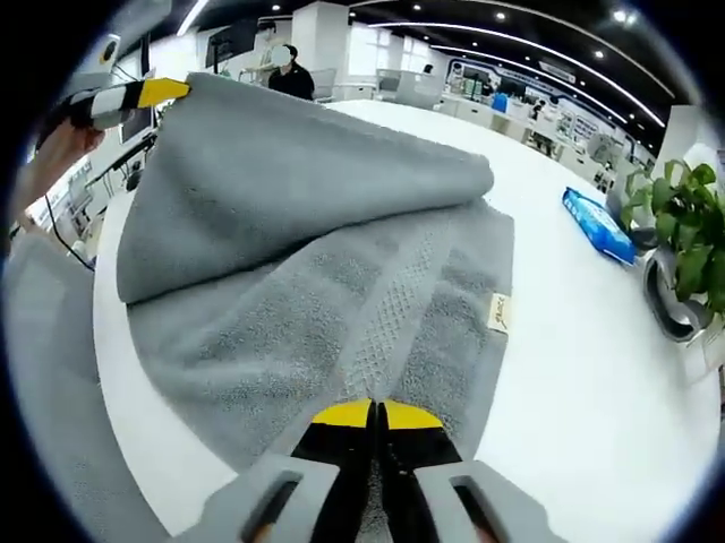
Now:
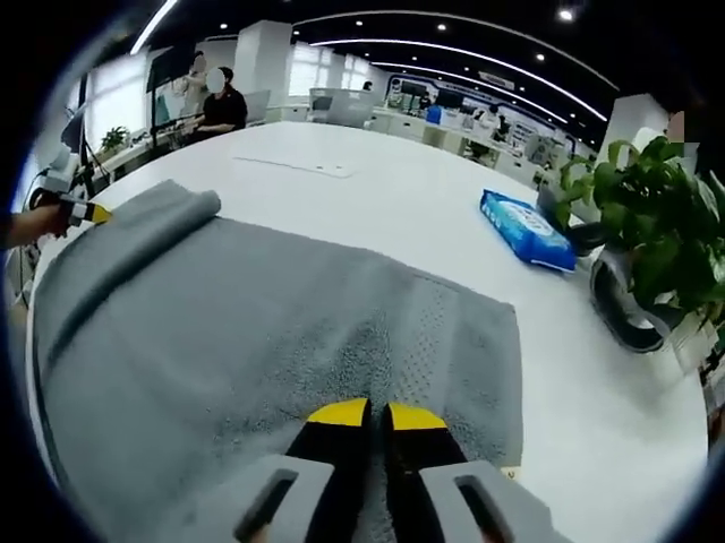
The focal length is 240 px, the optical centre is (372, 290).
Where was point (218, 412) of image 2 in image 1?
[433, 322]
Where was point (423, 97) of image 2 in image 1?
[484, 83]
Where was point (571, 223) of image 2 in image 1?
[632, 225]
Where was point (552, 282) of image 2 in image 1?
[616, 271]
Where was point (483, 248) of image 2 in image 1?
[570, 234]
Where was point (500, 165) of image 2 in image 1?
[564, 160]
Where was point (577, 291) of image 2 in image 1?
[633, 282]
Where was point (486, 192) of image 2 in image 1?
[568, 189]
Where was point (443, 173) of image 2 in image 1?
[527, 166]
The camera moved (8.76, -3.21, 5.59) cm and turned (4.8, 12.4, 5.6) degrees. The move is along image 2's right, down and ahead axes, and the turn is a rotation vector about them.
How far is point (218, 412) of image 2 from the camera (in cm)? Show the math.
Same point in image 1: (433, 322)
Lens distortion: too large to triangulate
Depth by eye ≈ 9.2 cm
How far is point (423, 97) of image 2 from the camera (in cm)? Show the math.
Same point in image 1: (484, 83)
Lens distortion: too large to triangulate
Depth by eye ≈ 401.8 cm
